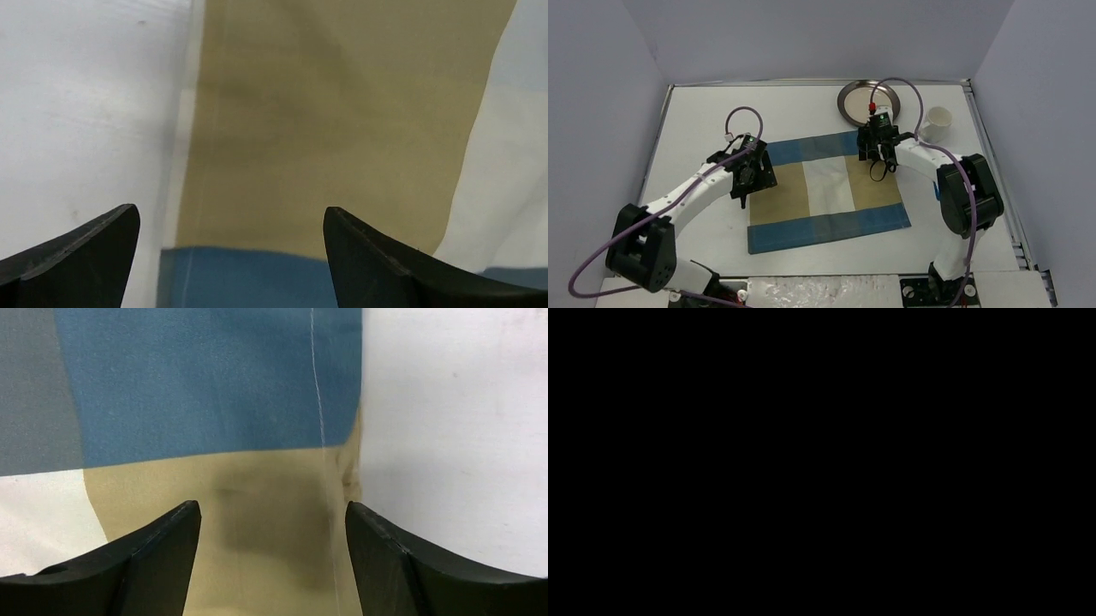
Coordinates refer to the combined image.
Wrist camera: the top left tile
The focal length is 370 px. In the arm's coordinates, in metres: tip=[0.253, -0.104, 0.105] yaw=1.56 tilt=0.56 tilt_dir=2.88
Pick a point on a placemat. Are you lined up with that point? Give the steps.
Placemat: pixel (324, 108)
Where the gripper would land: (214, 151)
Error right in the picture: about 0.070 m
Error up in the picture: about 0.026 m
Picture right, in the arm's axes = (cos(yaw), sin(yaw)) = (cos(1.56), sin(1.56)) = (0.011, 1.000)
Picture up, in the arm's axes = (-sin(yaw), cos(yaw)) = (-1.000, 0.011)
Move = error right * picture right + error up * picture up = 0.070 * (0.011, 1.000) + 0.026 * (-1.000, 0.011) = (-0.025, 0.070) m
New position = tip + move = (0.253, -0.104) + (-0.025, 0.070) = (0.228, -0.034) m
Length of the move = sqrt((-0.025)^2 + 0.070^2) = 0.074 m
Lined up (within 0.02 m)? 0.074 >= 0.02, so no
